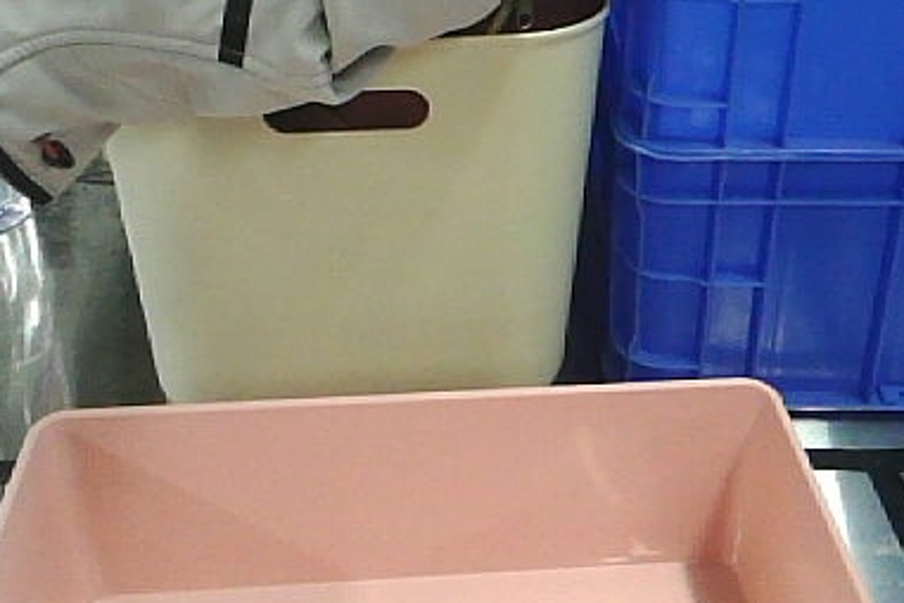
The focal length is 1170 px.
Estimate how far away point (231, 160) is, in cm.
55.1
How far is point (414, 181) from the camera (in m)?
0.567
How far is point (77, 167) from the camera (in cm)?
48.4
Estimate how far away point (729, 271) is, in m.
0.611
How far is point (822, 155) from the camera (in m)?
0.574
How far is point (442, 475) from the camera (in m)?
0.524
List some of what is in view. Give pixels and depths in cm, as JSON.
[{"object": "pink plastic bin", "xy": [696, 521], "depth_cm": 54.5}, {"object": "cream plastic basket", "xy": [449, 250], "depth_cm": 58.6}]
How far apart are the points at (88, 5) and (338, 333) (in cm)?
24.0
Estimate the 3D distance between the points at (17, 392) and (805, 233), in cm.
45.3
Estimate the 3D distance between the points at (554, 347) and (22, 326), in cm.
34.2
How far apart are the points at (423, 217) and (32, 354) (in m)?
0.293
